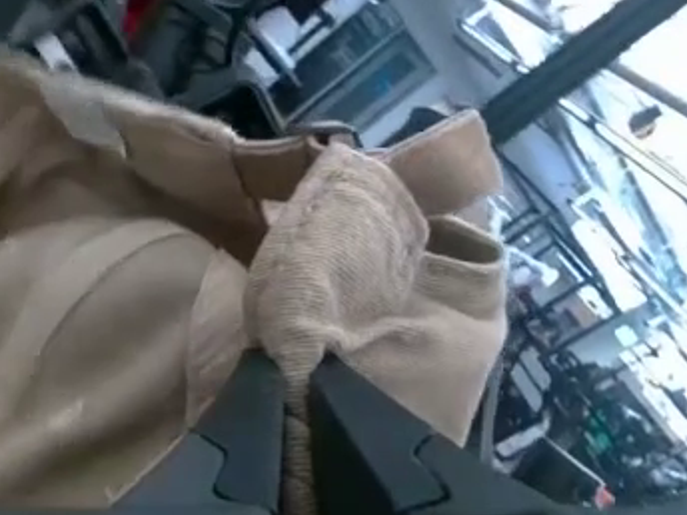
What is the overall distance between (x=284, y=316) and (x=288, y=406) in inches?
0.57

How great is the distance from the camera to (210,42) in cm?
39.6

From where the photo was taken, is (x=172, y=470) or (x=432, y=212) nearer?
(x=172, y=470)

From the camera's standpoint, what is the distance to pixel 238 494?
6.0 cm

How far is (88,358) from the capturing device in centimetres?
12.3

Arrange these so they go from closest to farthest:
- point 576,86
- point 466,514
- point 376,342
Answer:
1. point 466,514
2. point 376,342
3. point 576,86

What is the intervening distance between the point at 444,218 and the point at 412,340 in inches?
0.90

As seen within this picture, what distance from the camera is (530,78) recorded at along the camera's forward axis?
623mm

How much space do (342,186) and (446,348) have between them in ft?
0.108

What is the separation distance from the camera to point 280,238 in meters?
0.106

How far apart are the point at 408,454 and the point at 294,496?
2.8 centimetres

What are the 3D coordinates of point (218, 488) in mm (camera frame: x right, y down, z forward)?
(-12, 22, 61)

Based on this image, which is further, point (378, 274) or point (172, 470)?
point (378, 274)

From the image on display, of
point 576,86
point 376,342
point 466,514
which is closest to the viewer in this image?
point 466,514

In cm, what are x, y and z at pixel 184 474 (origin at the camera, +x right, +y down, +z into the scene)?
(-1.6, 2.2, 6.3)

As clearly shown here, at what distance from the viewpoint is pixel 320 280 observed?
0.105m

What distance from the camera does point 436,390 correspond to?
117 mm

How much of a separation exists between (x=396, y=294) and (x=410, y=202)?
0.016m

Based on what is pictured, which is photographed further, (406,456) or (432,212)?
(432,212)

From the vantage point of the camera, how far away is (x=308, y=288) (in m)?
0.104

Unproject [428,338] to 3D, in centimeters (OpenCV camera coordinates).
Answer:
(1.4, 1.4, 11.3)

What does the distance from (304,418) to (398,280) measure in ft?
0.097

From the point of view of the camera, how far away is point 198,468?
6.4 cm
